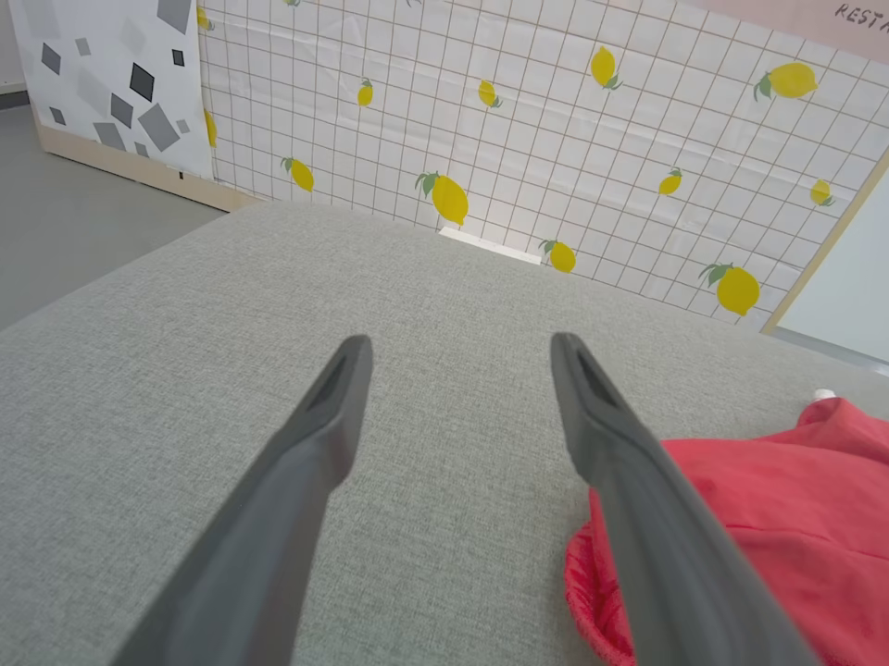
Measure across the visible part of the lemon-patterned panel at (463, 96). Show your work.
True span ≈ 120.1 cm
Edge pixels: (212, 29), (851, 201)
Apparent span = √((851 − 212)² + (201 − 29)²) = 662 px
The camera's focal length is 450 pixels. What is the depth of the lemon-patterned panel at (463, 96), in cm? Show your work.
Depth = focal length × true span / apparent span = 450 × 120.1 / 662 = 81.6 cm
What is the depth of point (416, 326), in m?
0.301
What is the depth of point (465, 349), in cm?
29.0
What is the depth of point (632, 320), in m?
0.366
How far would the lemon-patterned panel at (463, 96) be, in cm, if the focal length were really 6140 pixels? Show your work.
Depth = focal length × true span / apparent span = 6140 × 120.1 / 662 = 1113.9 cm
